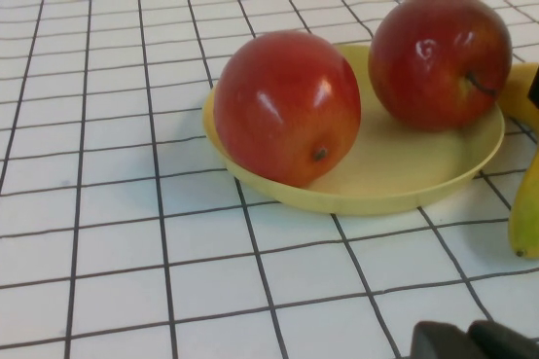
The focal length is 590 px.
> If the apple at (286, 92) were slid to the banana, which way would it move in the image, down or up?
down
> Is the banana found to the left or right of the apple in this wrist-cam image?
right
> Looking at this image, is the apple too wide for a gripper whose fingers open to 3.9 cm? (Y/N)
Y.
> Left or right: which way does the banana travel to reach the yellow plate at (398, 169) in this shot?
left
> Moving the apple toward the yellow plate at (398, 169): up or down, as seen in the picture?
down
